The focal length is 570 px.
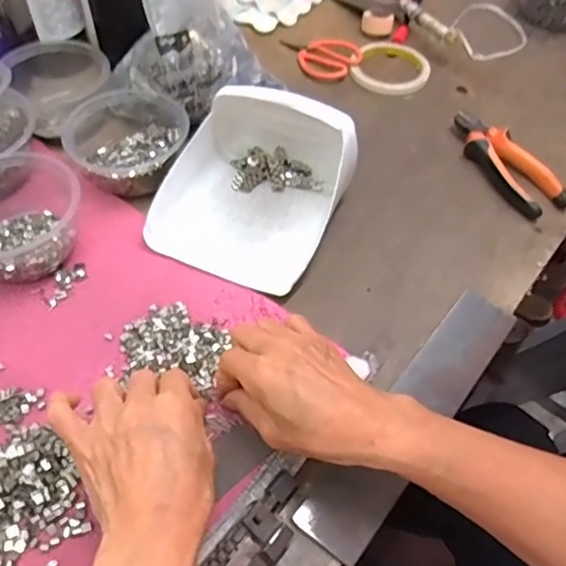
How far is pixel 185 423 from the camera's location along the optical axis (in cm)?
33.1

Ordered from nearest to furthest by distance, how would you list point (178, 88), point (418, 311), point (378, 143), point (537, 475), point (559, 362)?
point (537, 475)
point (418, 311)
point (178, 88)
point (378, 143)
point (559, 362)

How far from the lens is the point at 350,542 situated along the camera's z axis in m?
0.37

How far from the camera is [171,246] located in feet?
1.65

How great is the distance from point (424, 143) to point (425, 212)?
0.352 ft

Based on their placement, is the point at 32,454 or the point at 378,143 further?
the point at 378,143

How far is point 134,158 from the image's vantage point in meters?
0.56

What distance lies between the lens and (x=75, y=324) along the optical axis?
45.6cm

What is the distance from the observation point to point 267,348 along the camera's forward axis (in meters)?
0.37

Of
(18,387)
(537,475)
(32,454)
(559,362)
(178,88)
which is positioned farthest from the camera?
(559,362)

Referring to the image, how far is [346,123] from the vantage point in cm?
50.0

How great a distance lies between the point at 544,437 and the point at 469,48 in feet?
1.51

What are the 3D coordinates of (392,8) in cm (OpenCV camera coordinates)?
(14.5, -36.2, 74.6)

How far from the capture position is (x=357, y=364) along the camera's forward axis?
17.38 inches

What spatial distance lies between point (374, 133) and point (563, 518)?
1.439ft

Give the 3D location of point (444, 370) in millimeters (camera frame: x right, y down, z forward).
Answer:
(128, 69, 447)

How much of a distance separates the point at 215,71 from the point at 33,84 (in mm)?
238

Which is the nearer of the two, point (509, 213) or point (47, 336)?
point (47, 336)

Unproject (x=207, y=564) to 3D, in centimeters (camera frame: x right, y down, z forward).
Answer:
(-4.6, 17.2, 34.5)

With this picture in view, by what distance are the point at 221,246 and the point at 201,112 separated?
0.16m

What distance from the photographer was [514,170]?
59.2 centimetres

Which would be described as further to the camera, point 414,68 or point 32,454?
point 414,68

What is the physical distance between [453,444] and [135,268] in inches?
11.66
